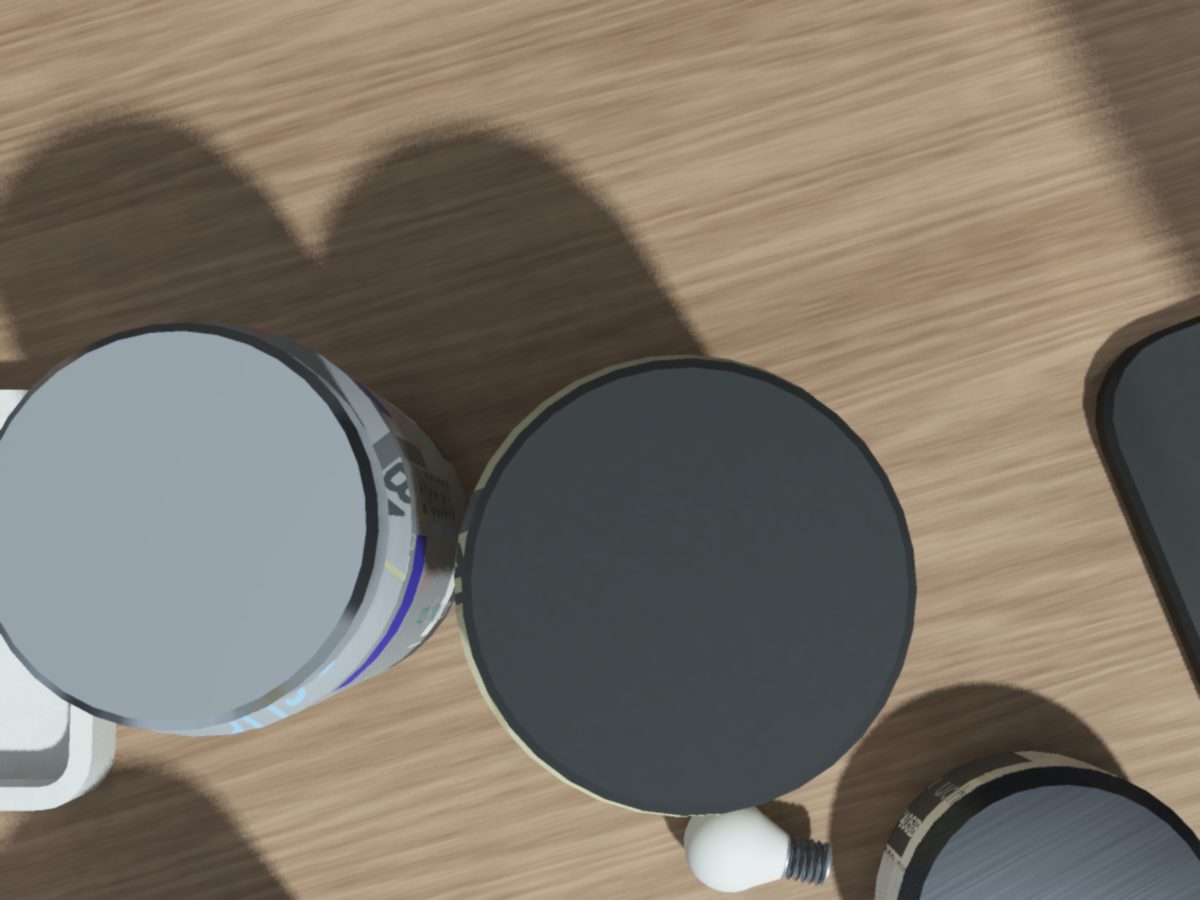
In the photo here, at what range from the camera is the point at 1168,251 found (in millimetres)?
374

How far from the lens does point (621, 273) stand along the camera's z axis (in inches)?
14.78

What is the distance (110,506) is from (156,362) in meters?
0.028

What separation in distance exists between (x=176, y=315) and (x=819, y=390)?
0.186 m

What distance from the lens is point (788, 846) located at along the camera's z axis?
345 mm

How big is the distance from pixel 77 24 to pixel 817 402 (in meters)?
0.269

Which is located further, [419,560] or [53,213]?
[53,213]

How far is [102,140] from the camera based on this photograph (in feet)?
1.250

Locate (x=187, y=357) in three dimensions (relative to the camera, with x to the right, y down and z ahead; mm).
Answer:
(-77, -17, 243)

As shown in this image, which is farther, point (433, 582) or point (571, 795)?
point (571, 795)

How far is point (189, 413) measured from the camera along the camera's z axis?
0.242 metres

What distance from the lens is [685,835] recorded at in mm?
349

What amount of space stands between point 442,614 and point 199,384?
4.90 inches

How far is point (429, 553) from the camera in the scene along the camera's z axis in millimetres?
288

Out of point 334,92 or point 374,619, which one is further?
point 334,92

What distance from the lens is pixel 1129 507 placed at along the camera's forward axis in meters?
0.363

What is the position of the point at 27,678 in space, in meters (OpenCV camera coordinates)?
(-0.160, 0.064, 0.365)

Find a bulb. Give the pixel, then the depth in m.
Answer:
(751, 852), 0.339 m
